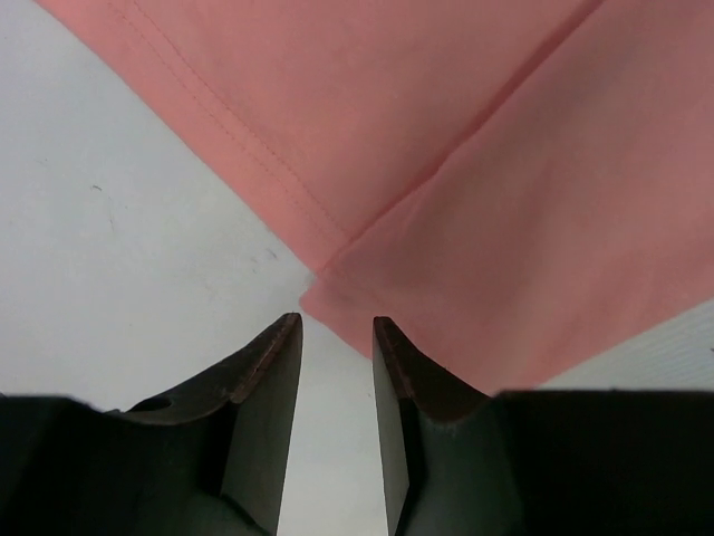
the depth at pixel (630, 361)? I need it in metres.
0.164

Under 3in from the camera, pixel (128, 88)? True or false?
False

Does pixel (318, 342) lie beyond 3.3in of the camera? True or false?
True

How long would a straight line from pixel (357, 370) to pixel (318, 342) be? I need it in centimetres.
2.2

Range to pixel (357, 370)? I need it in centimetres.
20.1

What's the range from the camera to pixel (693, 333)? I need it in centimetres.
15.3

